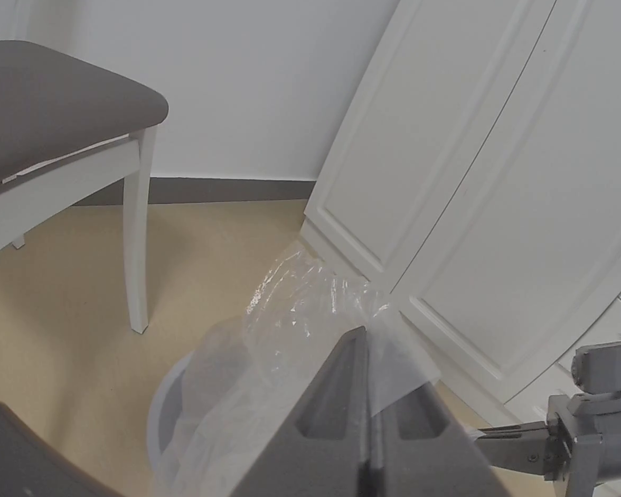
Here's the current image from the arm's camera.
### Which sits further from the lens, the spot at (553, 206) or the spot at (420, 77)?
the spot at (420, 77)

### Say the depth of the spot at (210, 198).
913 millimeters

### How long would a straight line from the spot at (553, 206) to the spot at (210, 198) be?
962 millimeters

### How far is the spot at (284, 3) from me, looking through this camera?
567 millimeters

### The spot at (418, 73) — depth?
531 millimeters

